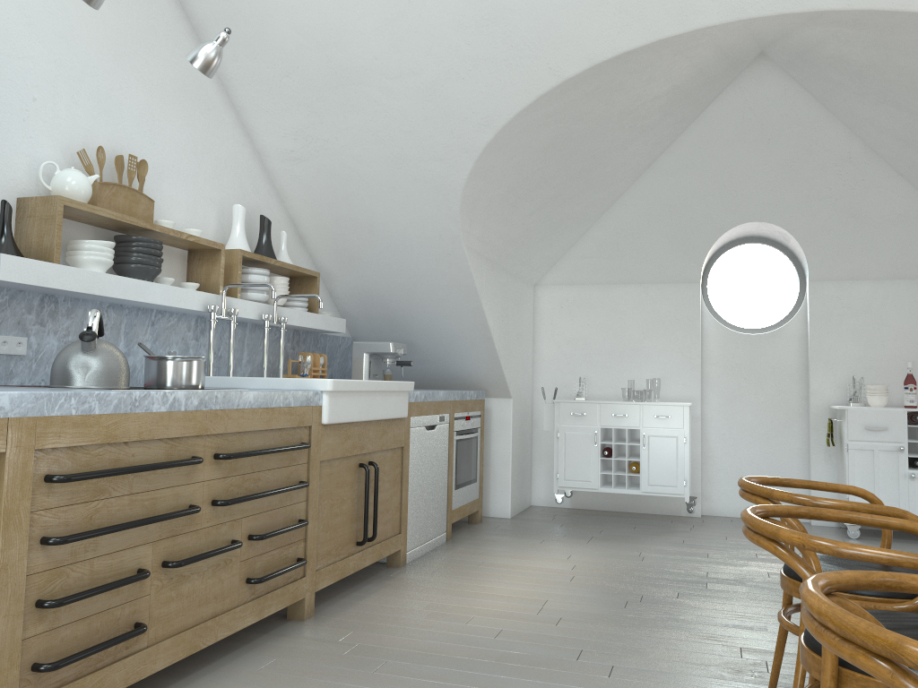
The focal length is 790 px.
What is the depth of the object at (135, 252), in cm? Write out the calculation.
Edge pixels: (114, 251), (162, 252)
True size ≈ 21.6 cm
Apparent size = √((162 - 114)² + (252 - 251)²) = 48 px
Depth = focal length × true size / apparent size = 790 × 21.6 / 48 = 355.5 cm
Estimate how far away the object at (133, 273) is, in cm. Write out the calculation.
Edge pixels: (111, 267), (159, 274)
True size ≈ 21.4 cm
Apparent size = √((159 - 111)² + (274 - 267)²) = 49 px
Depth = focal length × true size / apparent size = 790 × 21.4 / 49 = 345.0 cm
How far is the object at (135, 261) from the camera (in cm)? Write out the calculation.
Edge pixels: (114, 257), (161, 264)
True size ≈ 21.5 cm
Apparent size = √((161 - 114)² + (264 - 257)²) = 48 px
Depth = focal length × true size / apparent size = 790 × 21.5 / 48 = 353.9 cm
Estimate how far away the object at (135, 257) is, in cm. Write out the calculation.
Edge pixels: (114, 257), (163, 259)
True size ≈ 21.9 cm
Apparent size = √((163 - 114)² + (259 - 257)²) = 49 px
Depth = focal length × true size / apparent size = 790 × 21.9 / 49 = 353.1 cm
